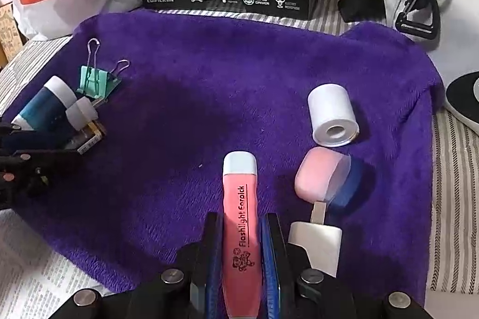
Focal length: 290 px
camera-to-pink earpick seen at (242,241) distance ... 0.112 m
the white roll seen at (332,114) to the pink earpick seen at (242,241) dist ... 0.094 m
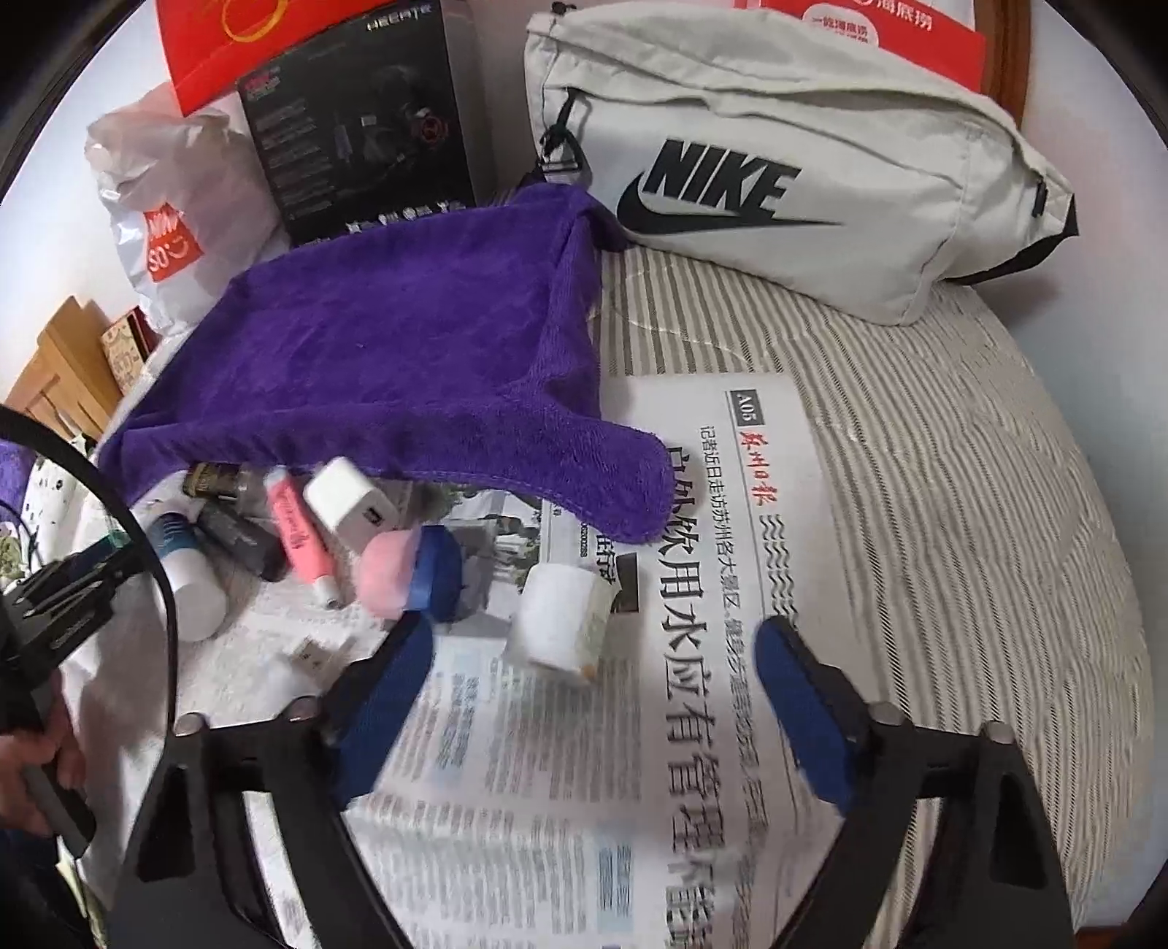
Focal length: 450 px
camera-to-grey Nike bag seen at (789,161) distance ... 0.179 m
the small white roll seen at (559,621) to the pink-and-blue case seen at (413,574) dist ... 0.054 m
